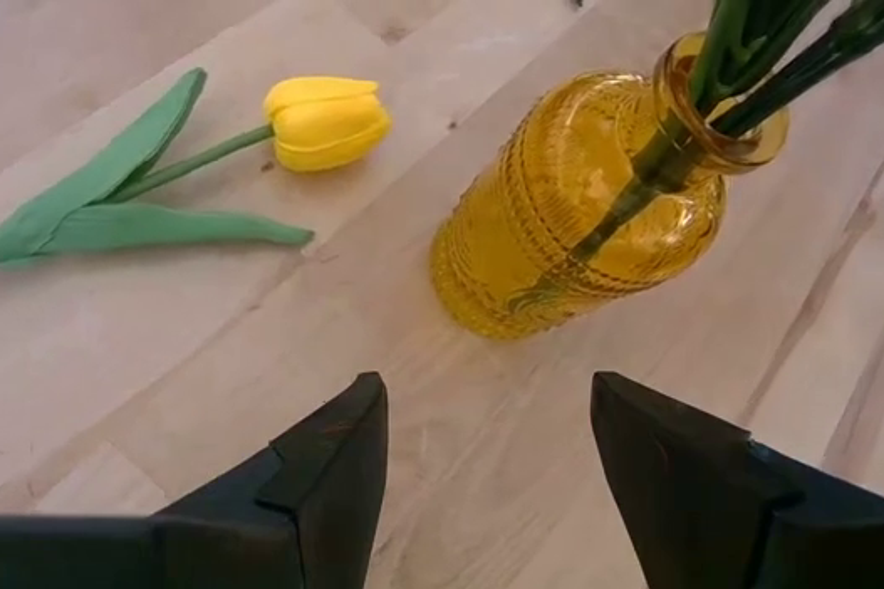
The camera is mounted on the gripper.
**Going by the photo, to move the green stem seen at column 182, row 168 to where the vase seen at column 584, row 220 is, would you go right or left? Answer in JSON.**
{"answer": "right"}

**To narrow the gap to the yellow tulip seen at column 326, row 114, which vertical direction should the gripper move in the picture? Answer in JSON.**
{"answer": "up"}

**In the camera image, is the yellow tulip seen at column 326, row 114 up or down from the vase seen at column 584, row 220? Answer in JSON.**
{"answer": "up"}

